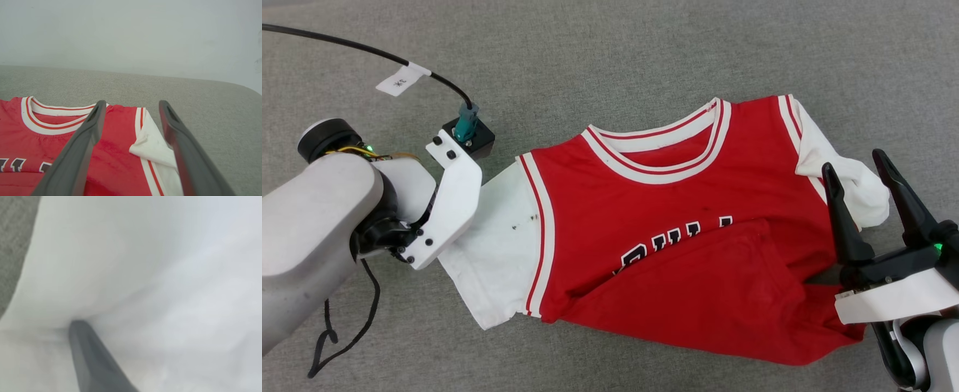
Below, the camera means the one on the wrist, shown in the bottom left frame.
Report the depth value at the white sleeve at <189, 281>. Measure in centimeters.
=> 10.7
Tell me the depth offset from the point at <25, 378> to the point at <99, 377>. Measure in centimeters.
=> -2.1
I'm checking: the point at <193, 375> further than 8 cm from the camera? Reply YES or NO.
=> YES
